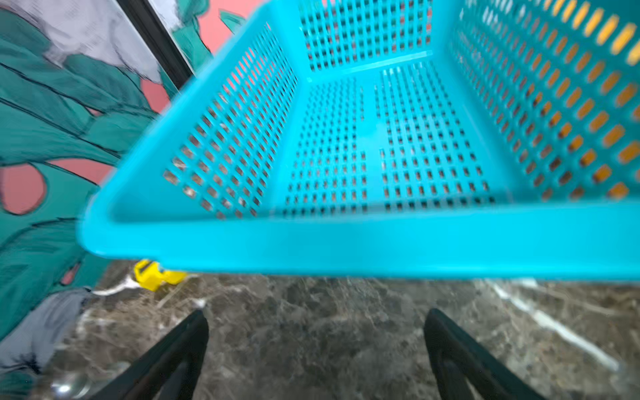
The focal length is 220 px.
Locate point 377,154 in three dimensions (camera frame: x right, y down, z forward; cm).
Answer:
(6.1, -3.6, 21.7)

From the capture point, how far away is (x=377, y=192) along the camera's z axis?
190 mm

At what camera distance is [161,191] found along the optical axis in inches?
4.78

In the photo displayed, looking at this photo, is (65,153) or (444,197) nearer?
(444,197)

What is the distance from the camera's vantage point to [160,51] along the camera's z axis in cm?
37.7

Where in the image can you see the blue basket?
(345, 242)

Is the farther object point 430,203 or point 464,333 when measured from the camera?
point 430,203

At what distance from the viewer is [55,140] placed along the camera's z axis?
243mm

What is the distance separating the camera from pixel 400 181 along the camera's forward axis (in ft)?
0.62

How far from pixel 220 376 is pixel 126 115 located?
0.35 meters

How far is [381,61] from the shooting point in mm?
312

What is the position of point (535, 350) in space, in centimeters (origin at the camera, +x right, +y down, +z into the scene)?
(11.0, 7.3, 11.1)

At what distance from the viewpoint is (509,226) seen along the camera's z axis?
0.155ft

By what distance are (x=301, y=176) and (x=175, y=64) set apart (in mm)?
347

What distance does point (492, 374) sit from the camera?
0.06m

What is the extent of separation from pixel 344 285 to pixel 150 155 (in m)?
0.14

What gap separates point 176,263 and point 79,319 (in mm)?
221

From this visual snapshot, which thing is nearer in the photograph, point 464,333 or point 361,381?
point 464,333
